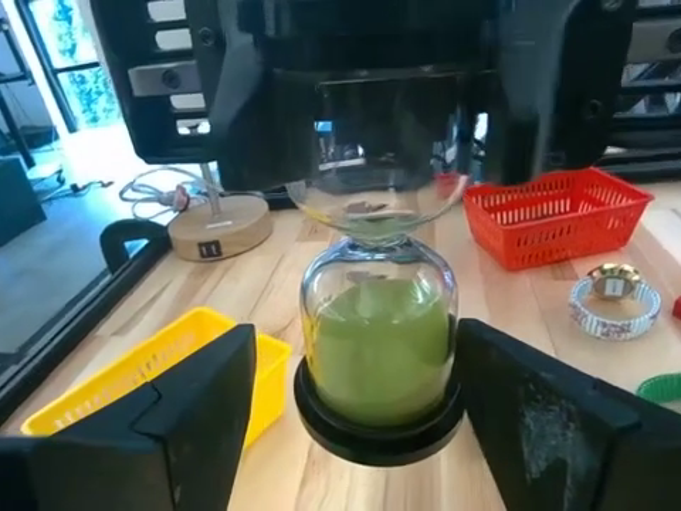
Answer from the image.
[request] Tell me how much farther the gripper must advance to line up with the yellow tray at [203, 324].
[reply] Only counting the approach direction, the yellow tray at [203, 324] is forward of the fingertip plane by 244 millimeters.
[request] Measure the gap from the fingertips to the green sand timer at [386, 182].
[reply] The distance from the fingertips to the green sand timer at [386, 182] is 41 millimeters.
[request] Ignoring left-right and up-down, how far ahead of the fingers along the gripper's pointing direction is the green watch at [663, 389]?
[reply] Along where the gripper points, the separation between its tips and the green watch at [663, 389] is 155 millimeters.
[request] Is the yellow tray at [203, 324] leftward or rightward of the gripper?
[reply] To reach the yellow tray at [203, 324], the hand has to go left.
